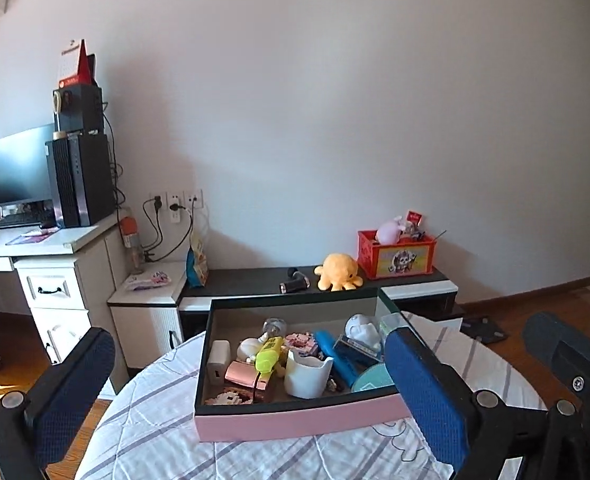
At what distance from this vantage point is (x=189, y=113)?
1.332 m

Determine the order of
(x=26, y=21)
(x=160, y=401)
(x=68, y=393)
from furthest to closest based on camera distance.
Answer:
(x=26, y=21), (x=160, y=401), (x=68, y=393)

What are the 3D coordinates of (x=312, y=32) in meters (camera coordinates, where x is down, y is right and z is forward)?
(-0.955, 0.113, 1.297)

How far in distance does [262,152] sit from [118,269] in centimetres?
82.5

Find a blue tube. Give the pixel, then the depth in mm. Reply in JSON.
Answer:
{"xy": [328, 349], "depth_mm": 420}

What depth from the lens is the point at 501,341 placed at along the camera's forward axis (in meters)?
1.513

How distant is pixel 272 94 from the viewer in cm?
135.7

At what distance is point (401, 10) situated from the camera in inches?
51.28

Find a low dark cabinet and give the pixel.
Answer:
[254, 290]

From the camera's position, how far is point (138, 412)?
12.63 inches

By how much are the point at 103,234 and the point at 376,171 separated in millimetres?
1256

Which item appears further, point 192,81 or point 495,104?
point 495,104

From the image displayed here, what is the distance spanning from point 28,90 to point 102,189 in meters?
0.822

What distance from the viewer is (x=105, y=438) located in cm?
27.2

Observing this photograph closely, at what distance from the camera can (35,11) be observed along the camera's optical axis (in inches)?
40.23

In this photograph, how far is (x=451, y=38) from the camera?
1.364 meters

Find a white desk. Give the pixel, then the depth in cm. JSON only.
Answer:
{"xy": [6, 247], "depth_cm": 87.3}

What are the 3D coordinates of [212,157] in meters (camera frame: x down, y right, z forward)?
(-0.374, -0.365, 1.402)

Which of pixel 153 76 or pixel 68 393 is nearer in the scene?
pixel 68 393

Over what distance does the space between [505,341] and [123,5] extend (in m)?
2.676

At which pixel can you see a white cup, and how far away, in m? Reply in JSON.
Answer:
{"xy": [307, 373], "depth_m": 0.355}

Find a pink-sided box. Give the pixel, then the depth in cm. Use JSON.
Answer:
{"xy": [297, 419], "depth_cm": 30.1}

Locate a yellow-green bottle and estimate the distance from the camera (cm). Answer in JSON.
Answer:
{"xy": [268, 354], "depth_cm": 36.3}
